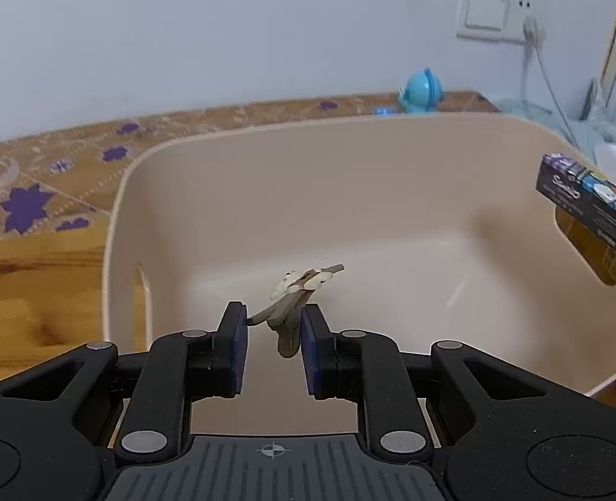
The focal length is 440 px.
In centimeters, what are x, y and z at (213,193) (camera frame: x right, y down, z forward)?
(-6.0, -3.6, 27.3)

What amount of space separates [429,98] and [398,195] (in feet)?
0.74

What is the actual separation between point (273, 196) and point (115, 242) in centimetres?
12.8

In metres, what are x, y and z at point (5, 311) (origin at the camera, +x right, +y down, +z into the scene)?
(-0.233, 0.053, 0.281)

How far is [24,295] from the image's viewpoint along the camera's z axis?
294 mm

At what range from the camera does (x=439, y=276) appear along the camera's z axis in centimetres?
33.6

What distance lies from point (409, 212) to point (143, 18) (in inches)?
14.14

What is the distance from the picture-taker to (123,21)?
41.3 centimetres

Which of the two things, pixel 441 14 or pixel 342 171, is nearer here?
pixel 342 171

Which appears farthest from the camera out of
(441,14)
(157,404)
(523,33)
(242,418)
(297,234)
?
(523,33)

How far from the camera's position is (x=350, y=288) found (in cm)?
32.3

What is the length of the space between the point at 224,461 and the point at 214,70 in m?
0.51

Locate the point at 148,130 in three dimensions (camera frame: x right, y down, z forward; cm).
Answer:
(-18.5, -13.8, 47.4)

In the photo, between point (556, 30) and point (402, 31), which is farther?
point (556, 30)

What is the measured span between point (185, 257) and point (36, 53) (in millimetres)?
340

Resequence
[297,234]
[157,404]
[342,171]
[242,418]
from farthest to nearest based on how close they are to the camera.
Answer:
[297,234]
[342,171]
[242,418]
[157,404]

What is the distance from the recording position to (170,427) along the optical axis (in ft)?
0.22

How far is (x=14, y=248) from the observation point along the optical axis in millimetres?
328

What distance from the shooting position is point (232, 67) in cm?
49.4

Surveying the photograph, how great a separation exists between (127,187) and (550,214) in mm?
294

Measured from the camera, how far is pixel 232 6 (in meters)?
0.44

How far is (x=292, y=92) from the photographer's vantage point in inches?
21.33

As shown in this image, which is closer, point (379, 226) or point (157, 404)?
point (157, 404)
